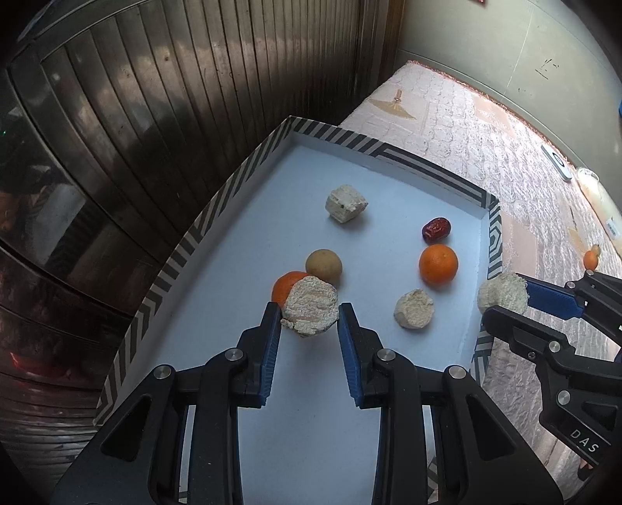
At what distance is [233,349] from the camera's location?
0.081m

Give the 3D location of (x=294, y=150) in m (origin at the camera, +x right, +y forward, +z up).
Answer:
(-0.013, 0.234, 0.108)

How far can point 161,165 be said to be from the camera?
191mm

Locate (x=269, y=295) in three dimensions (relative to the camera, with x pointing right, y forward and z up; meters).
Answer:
(-0.027, 0.170, -0.030)

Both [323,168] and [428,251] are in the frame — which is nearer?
[428,251]

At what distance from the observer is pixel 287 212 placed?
0.658 feet

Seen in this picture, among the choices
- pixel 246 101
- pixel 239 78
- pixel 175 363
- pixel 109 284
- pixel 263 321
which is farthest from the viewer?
pixel 246 101

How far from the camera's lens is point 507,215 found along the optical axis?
20.6 centimetres

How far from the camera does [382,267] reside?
179 mm

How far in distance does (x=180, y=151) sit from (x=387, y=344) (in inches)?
10.13

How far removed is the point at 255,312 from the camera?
0.539 ft

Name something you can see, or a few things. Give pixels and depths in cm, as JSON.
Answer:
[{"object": "crumbly puffed cake", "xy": [310, 311], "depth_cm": 11.6}, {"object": "striped-rim tray", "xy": [183, 249], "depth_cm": 15.2}]

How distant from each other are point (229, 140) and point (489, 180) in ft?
1.098

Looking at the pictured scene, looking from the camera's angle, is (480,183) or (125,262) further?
(480,183)

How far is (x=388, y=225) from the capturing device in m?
0.195

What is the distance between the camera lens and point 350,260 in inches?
7.15

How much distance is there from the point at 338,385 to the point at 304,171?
0.614ft

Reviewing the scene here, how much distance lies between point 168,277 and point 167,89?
165 mm
